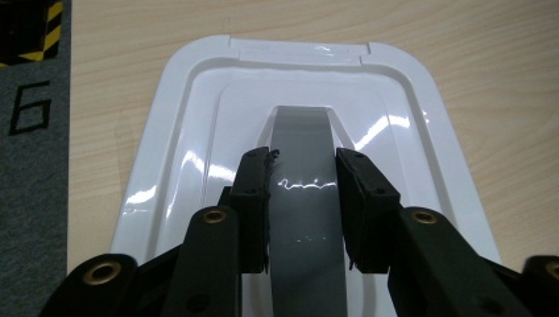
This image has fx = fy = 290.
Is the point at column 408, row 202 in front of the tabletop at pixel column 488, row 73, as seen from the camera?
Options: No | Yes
Yes
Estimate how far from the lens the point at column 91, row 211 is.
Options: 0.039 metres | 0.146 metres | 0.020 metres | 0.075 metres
0.146 metres
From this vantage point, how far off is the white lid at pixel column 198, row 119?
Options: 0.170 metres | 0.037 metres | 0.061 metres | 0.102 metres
0.170 metres
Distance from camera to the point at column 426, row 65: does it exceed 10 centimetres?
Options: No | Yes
Yes
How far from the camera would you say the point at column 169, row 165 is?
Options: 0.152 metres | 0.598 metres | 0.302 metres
0.152 metres
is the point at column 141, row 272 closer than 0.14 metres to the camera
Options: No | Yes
Yes
